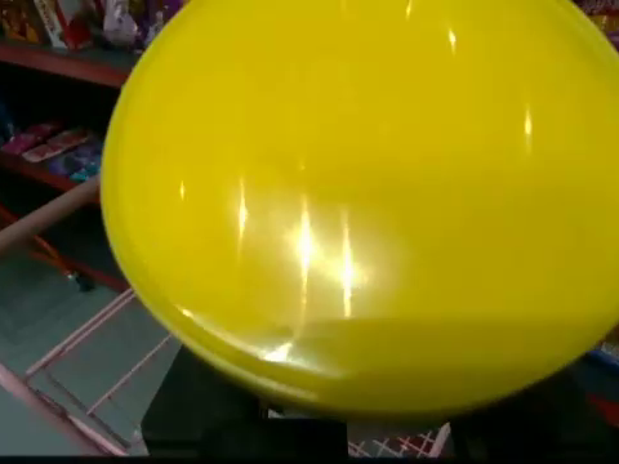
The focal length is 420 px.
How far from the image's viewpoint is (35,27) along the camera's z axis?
1.04m

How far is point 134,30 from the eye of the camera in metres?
0.90

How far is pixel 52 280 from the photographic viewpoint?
174.1 cm

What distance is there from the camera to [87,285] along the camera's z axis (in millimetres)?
1674

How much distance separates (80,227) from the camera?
5.665 feet

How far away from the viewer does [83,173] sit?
49.95 inches

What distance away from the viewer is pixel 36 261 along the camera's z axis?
5.862 feet

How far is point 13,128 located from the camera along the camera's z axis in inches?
61.92
